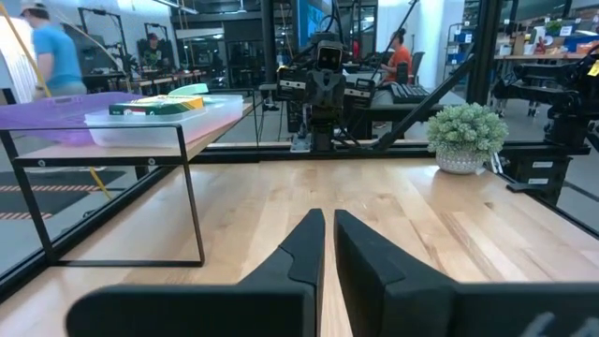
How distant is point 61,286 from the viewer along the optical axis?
1.119ft

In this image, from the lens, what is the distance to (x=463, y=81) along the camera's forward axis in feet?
2.531

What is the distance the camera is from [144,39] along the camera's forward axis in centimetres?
411.9

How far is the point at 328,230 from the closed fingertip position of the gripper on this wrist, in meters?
0.317

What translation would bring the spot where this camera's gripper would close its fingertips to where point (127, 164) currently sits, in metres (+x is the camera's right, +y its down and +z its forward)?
(-0.210, -0.027, 0.237)

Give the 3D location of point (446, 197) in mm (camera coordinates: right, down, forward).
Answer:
(250, 44, 519)

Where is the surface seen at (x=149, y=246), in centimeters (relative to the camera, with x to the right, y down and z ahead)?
(-20.7, 10.2, 40.8)

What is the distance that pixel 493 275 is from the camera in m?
0.334

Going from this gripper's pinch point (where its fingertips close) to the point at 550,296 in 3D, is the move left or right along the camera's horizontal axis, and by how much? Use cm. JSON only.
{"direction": "right", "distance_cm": 1.9}

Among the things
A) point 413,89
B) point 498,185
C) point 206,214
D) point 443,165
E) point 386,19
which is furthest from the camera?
point 386,19

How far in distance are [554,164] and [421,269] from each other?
914mm

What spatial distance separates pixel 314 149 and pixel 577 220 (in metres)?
0.507

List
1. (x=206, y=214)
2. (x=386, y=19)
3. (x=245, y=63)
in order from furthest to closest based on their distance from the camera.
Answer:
(x=245, y=63), (x=386, y=19), (x=206, y=214)

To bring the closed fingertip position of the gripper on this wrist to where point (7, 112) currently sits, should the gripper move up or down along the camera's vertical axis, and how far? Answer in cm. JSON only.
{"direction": "up", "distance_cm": 9.2}

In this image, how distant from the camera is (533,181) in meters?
0.759

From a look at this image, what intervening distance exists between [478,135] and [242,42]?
4.001m

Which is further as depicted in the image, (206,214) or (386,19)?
(386,19)

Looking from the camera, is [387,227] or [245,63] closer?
[387,227]

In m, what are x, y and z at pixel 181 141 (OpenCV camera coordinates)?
(-0.133, -0.032, 0.332)

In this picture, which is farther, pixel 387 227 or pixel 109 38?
pixel 109 38

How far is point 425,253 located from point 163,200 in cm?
43.6

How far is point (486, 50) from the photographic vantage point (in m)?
0.671

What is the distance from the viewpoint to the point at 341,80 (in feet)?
1.815

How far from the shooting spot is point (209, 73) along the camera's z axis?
166.17 inches

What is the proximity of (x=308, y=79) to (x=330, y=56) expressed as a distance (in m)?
0.066

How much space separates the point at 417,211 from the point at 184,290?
48.5 cm

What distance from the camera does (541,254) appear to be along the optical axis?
365 millimetres
